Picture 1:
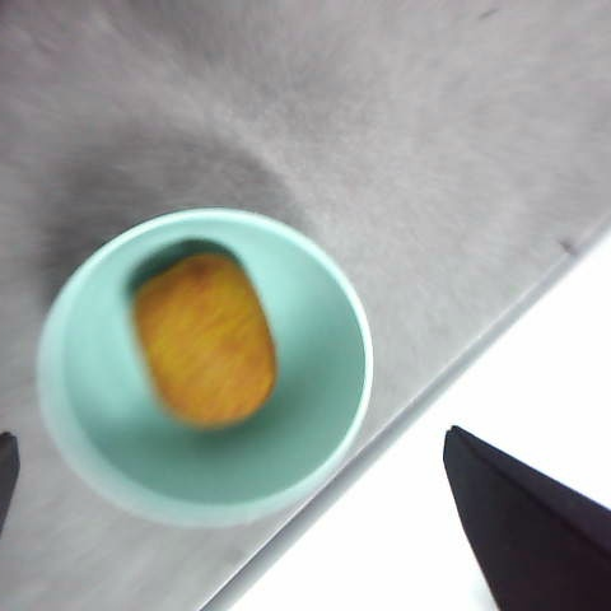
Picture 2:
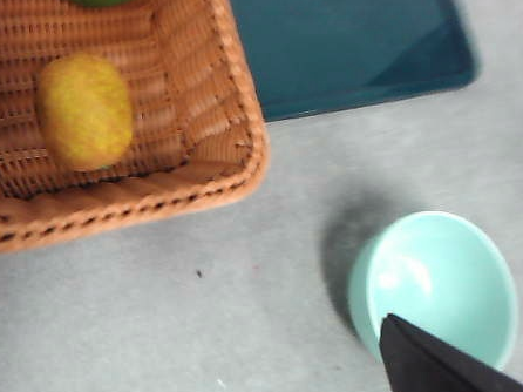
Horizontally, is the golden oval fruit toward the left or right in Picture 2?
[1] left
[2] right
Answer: 1
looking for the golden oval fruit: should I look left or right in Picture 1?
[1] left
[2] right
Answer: 1
